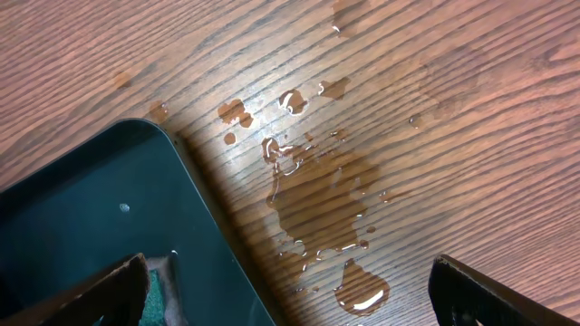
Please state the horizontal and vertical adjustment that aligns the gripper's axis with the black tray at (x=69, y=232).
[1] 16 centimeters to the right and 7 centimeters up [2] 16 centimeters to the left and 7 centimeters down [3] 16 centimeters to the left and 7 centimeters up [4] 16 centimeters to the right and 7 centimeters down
2
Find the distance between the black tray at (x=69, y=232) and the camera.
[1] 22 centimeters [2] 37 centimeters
1
